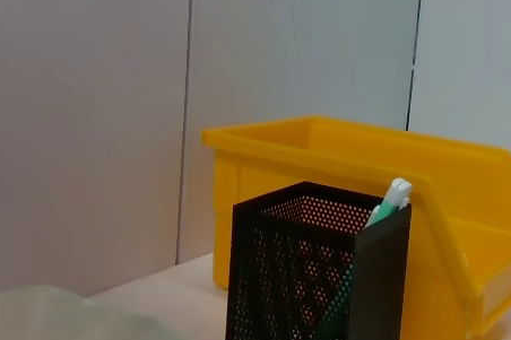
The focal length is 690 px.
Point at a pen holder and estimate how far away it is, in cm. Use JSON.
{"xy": [315, 277], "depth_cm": 33.5}
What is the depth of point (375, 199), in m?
0.393
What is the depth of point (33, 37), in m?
0.424
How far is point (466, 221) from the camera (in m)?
0.533
